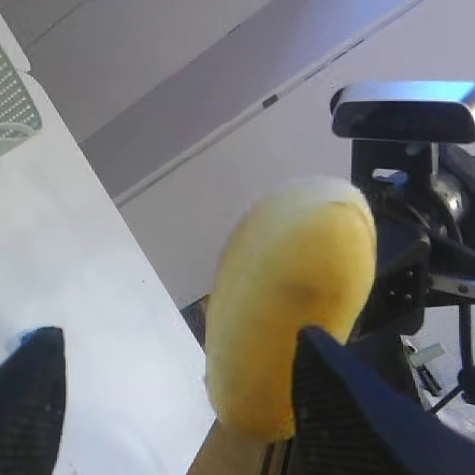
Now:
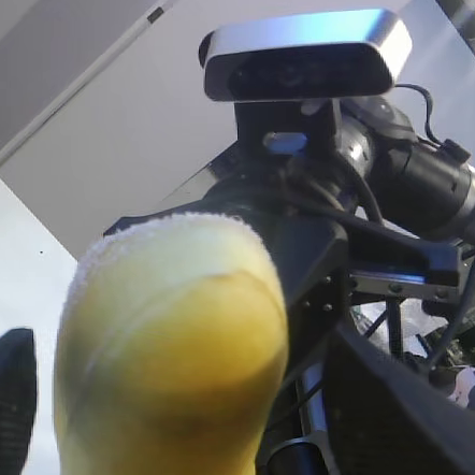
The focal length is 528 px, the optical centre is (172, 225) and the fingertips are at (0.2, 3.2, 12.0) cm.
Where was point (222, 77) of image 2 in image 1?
[347, 119]
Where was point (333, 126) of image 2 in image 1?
[430, 166]
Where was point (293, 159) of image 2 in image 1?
[394, 186]
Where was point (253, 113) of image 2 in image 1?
[367, 148]
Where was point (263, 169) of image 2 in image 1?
[369, 189]
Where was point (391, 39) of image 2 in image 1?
out of view
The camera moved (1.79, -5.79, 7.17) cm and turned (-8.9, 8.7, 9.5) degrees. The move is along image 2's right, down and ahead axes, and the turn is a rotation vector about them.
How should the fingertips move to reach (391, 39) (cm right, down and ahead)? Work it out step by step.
In image 1: out of view, so can't triangulate
Depth by eye ≈ 19.4 cm
Right of the camera = (x - centre x) * depth / focal length = (391 - 172) * 19.4 / 528 = 8.0 cm
Down from the camera = (y - centre y) * depth / focal length = (39 - 225) * 19.4 / 528 = -6.8 cm
Offset = (right, down, depth) - fingertips = (8.0, -6.8, 19.4) - (0.2, 3.2, 12.0) = (7.8, -10.0, 7.4) cm
Would the fingertips close on that exact spot? no
